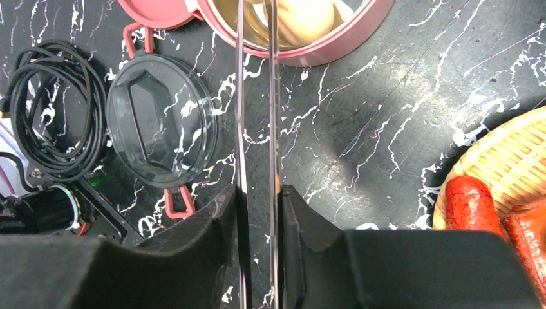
- Is the tool tip left of the woven plate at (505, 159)?
= Yes
- Estimate the camera's range to the woven plate. Measure in centimetres. Digits only.
= 18.8
